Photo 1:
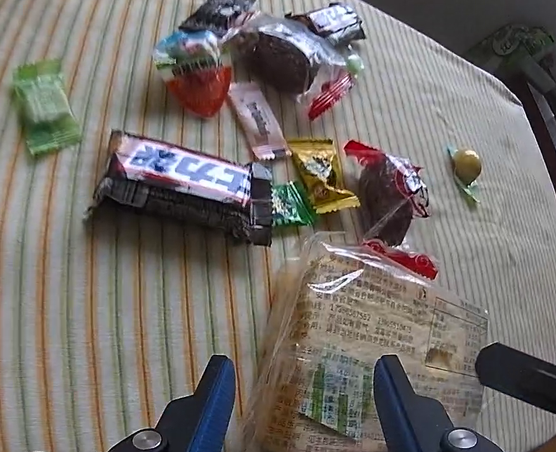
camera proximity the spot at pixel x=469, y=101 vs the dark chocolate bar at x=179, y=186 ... The dark chocolate bar at x=179, y=186.
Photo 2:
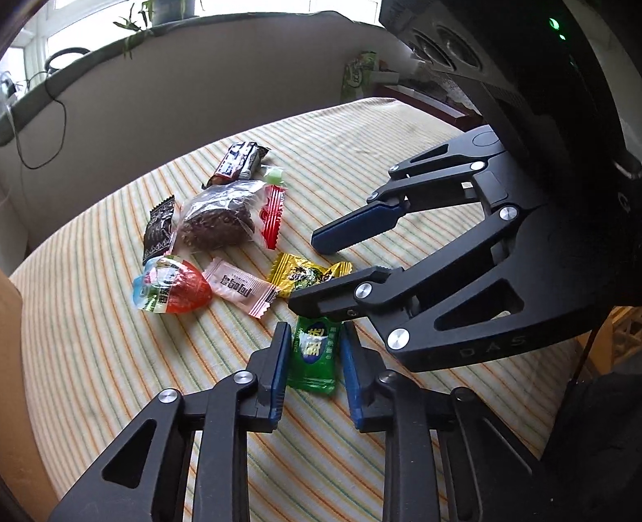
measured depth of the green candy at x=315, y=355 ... 11.1 cm.
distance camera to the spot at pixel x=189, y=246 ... 14.6 cm.
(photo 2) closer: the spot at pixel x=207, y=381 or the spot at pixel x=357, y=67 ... The spot at pixel x=207, y=381.
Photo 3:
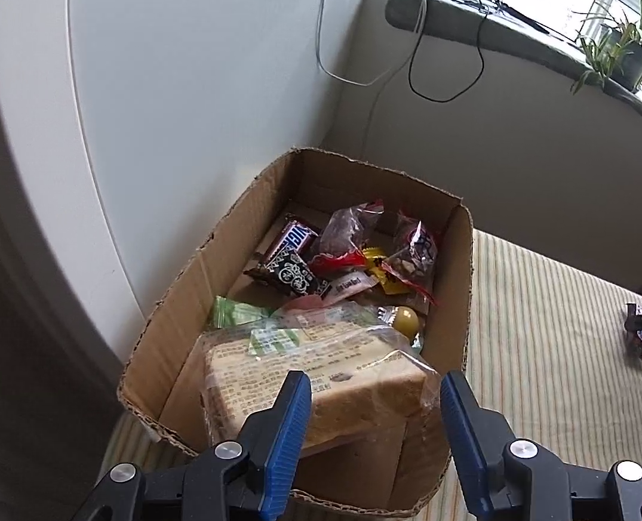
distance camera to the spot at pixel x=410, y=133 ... 68.7 cm.
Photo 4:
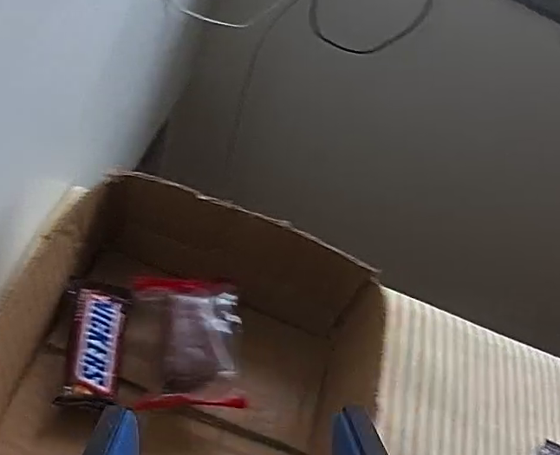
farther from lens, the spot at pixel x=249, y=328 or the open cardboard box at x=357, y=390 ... The spot at pixel x=249, y=328.
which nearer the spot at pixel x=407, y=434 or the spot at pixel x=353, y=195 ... The spot at pixel x=407, y=434.
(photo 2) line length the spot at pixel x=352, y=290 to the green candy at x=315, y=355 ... 3.7 cm.
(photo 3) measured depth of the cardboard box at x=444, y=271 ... 28.6 cm.
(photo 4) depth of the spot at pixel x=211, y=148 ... 76.6 cm.
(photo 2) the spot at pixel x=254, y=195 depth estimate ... 15.5 cm.
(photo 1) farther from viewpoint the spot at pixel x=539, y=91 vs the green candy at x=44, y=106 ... The spot at pixel x=539, y=91.
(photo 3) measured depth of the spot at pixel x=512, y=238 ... 77.9 cm.
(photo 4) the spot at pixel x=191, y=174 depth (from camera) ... 80.3 cm.
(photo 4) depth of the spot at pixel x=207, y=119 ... 73.5 cm.
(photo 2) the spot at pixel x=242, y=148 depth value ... 19.7 cm.
